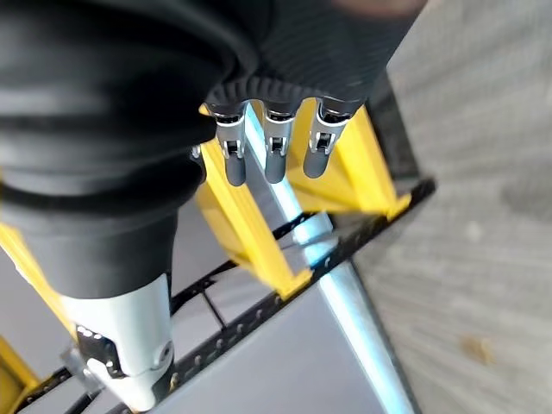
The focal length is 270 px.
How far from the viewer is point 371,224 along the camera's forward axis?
2.153 ft

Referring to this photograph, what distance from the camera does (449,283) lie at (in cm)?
85.3

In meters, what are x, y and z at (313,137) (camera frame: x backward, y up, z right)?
(-0.151, 0.046, 0.028)

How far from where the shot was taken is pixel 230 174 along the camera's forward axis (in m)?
0.189

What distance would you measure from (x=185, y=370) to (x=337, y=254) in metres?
0.385

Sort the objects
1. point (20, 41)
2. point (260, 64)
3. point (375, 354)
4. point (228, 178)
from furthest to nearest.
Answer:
point (375, 354), point (228, 178), point (260, 64), point (20, 41)

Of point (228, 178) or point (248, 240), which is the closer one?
point (228, 178)

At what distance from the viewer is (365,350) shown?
4.871 feet

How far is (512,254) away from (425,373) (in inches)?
32.83

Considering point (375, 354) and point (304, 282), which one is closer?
point (304, 282)

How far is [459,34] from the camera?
1.717 ft

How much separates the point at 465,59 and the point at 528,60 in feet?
0.345

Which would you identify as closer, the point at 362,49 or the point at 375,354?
the point at 362,49

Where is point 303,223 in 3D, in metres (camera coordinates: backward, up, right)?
(-1.008, -0.013, 0.151)

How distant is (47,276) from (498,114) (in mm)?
737

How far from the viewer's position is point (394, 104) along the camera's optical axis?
70.8 cm

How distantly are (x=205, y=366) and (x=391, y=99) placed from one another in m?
0.758

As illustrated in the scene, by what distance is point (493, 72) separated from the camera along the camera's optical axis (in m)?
0.511

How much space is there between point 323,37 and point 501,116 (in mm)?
674

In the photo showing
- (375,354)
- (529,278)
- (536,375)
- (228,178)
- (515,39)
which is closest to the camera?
(228,178)

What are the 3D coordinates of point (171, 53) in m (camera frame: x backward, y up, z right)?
(-0.048, 0.029, -0.016)

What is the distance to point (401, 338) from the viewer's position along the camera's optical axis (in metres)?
1.244

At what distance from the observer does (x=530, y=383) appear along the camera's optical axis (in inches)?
30.66
